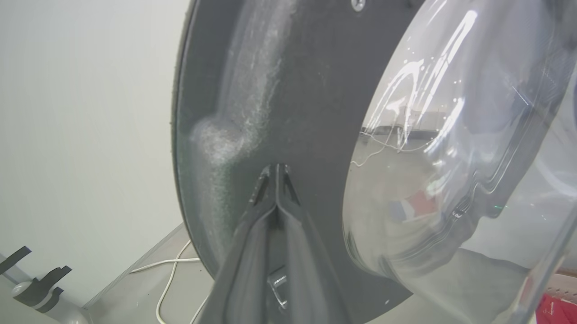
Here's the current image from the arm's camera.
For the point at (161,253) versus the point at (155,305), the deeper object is the point at (161,253).
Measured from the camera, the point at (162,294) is 25 inches away.
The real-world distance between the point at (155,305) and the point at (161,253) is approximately 7 inches.
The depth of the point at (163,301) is 25 inches.
